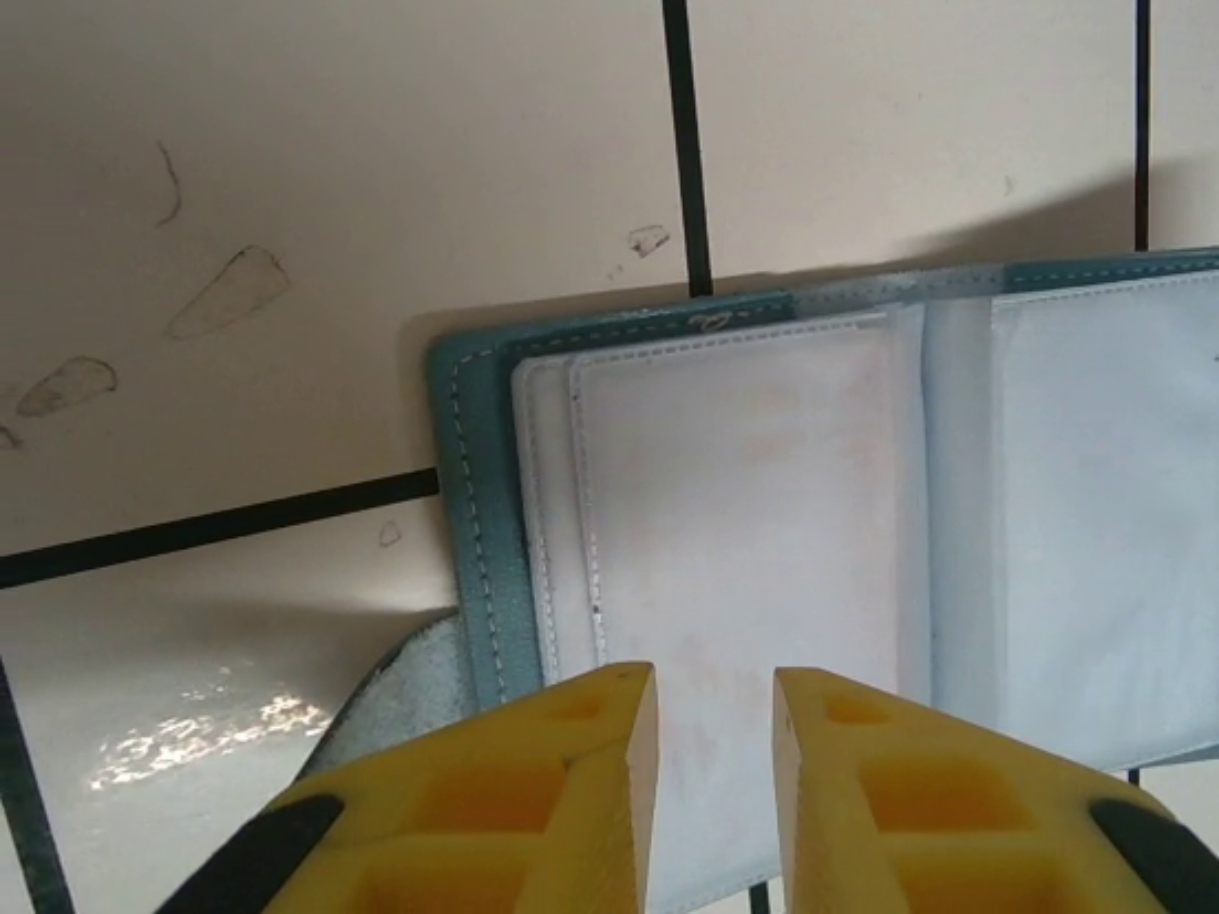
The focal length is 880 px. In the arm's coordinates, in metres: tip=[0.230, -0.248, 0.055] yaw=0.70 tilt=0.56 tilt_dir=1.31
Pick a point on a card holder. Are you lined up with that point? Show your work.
Card holder: at (1105, 495)
Spot straight below the gripper: (581, 577)
Offset right in the image: about 0.094 m
Offset up in the image: about 0.004 m
Image right, in the arm's axes = (cos(yaw), sin(yaw)) = (cos(0.70), sin(0.70)) = (0.765, 0.644)
Image up, in the arm's axes = (-sin(yaw), cos(yaw)) = (-0.644, 0.765)
Move = offset right * image right + offset up * image up = 0.094 * (0.765, 0.644) + 0.004 * (-0.644, 0.765) = (0.069, 0.064) m
New position = tip + move = (0.230, -0.248) + (0.069, 0.064) = (0.299, -0.184) m
Length of the move = sqrt(0.069^2 + 0.064^2) = 0.094 m
Lined up (within 0.02 m)? 0.094 >= 0.02, so no
